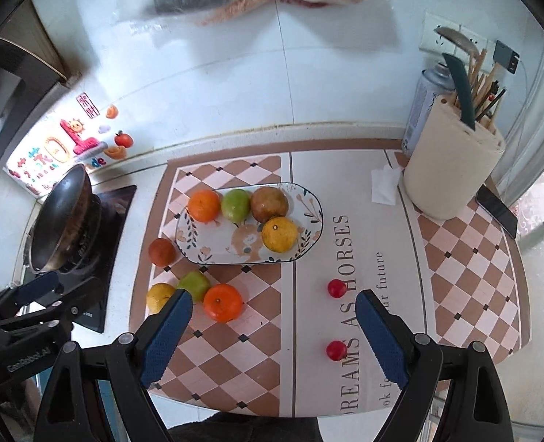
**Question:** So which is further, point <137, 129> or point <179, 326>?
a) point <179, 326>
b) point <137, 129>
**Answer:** b

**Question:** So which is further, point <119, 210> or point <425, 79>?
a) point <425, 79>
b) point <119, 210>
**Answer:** b

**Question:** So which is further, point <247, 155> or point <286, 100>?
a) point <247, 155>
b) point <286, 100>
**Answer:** a

